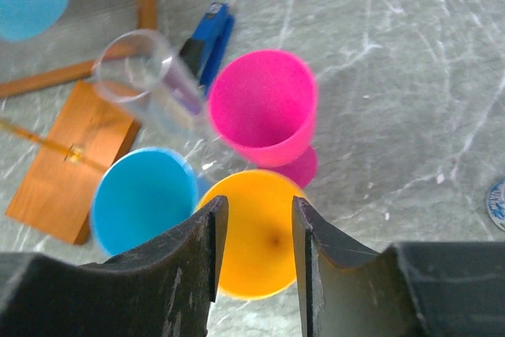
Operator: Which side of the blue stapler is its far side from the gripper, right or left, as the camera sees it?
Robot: Left
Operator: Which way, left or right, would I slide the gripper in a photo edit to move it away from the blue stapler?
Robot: Right
